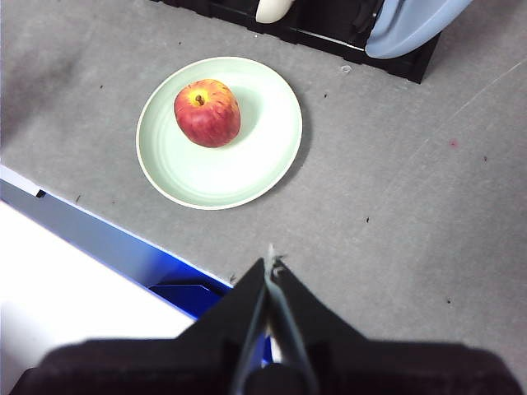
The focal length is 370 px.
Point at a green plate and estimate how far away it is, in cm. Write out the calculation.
Pixel: (248, 157)
Opposite edges: (142, 171), (295, 95)
Size in pixels = √((295 − 142)² + (171 − 95)²) = 171 px
Physical size ≈ 20.1 cm
Depth = focal length × physical size / size in pixels = 370 × 20.1 / 171 = 43.5 cm
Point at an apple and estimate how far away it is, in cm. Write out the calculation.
Pixel: (207, 112)
Opposite edges: (200, 79), (214, 146)
Size in pixels = √((214 − 200)² + (146 − 79)²) = 68 px
Physical size ≈ 7.5 cm
Depth = focal length × physical size / size in pixels = 370 × 7.5 / 68 = 40.8 cm
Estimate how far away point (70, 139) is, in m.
0.485
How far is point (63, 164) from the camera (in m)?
0.475
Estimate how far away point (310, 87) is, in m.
0.470
